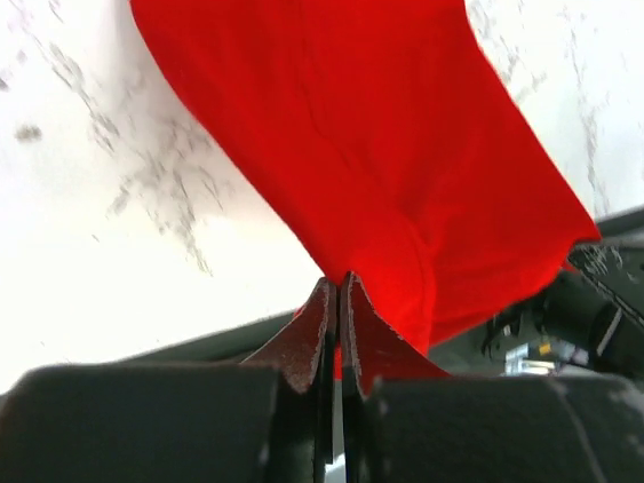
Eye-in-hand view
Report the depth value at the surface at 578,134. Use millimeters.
It's 442 millimeters away.
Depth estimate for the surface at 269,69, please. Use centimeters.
Around 26.1 centimeters.
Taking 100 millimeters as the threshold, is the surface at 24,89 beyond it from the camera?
yep
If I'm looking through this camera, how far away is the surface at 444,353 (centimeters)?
Approximately 42.6 centimeters.
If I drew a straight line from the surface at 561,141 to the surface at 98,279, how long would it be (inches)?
Roughly 16.6 inches.
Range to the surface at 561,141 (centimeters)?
The camera is 43.1 centimeters from the surface at 561,141.
